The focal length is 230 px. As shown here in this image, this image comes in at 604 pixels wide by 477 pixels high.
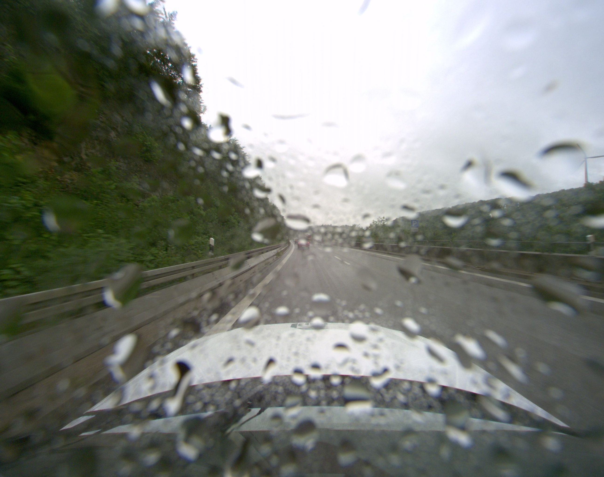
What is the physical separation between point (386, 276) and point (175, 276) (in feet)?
23.2

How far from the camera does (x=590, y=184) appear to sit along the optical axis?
13.9 m

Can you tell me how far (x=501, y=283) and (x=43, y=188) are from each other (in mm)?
13797

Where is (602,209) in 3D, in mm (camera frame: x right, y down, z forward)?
(17997, -1694, 13728)

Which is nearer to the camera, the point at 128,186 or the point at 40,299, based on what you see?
the point at 40,299

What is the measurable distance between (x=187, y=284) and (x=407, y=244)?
1666cm

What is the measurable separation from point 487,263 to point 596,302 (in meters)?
5.61

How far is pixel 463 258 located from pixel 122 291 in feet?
45.1

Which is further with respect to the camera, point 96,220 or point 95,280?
point 96,220

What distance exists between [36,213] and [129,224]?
3.39 m

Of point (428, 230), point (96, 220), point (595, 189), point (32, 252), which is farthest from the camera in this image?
point (428, 230)

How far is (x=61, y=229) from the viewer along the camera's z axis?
203 inches

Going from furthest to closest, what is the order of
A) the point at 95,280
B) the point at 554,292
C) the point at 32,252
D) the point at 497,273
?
the point at 497,273
the point at 554,292
the point at 32,252
the point at 95,280

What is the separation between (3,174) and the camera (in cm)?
534

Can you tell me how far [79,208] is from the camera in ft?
20.2

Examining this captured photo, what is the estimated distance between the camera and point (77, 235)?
5244 millimetres

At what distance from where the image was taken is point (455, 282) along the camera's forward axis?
24.2 ft

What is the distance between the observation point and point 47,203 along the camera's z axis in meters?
4.80

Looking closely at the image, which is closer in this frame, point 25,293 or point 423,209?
point 25,293

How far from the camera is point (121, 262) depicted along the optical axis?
12.7 ft

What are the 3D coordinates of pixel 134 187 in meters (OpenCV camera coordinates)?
(-8.58, -2.44, 11.31)

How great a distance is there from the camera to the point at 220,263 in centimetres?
762

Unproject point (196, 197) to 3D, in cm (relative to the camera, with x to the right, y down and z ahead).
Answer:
(-873, -312, 1798)
